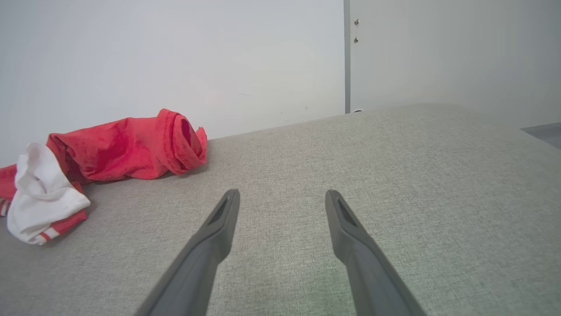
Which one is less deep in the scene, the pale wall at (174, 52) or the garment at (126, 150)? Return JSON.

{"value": "garment"}

